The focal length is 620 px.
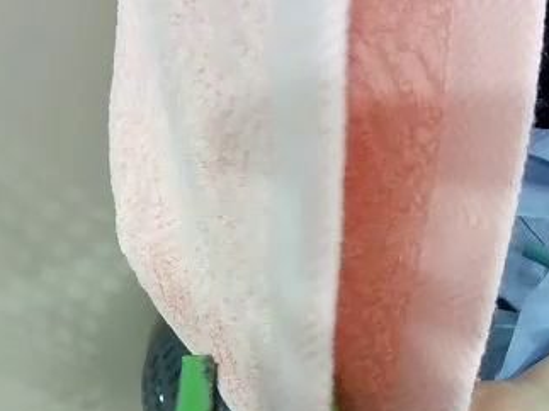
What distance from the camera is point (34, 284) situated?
0.458 metres

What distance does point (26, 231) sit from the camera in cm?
44.6

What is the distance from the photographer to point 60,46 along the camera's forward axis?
0.421 metres

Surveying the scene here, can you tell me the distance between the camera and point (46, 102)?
0.428m

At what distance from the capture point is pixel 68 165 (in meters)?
0.446

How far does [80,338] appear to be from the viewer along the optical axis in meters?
0.481

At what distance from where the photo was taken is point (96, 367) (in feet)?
1.614
